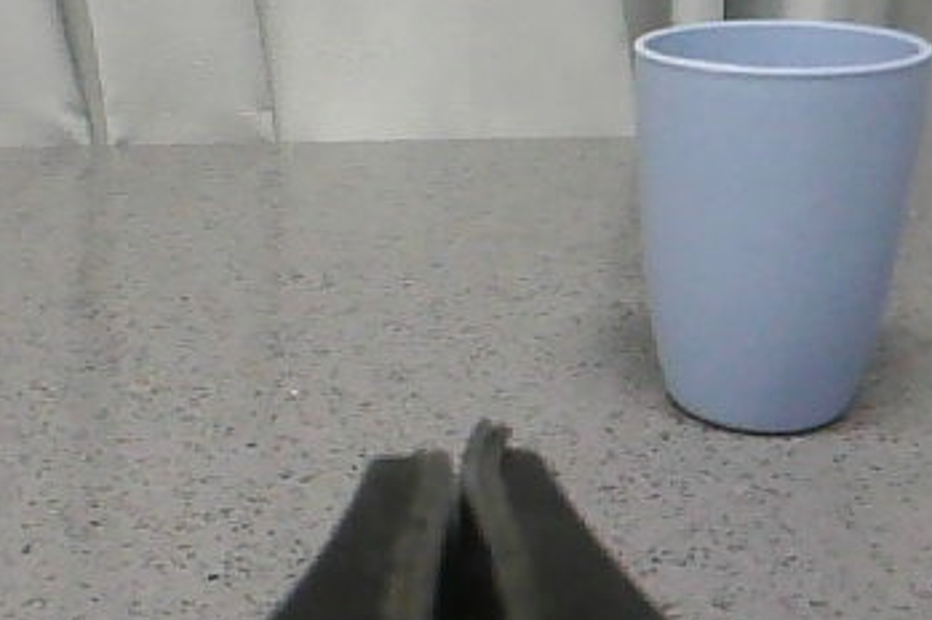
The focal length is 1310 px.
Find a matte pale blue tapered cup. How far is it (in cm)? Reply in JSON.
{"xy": [778, 126], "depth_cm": 32.6}
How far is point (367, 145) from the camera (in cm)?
69.0
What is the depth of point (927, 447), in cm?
36.2
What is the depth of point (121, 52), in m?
0.66
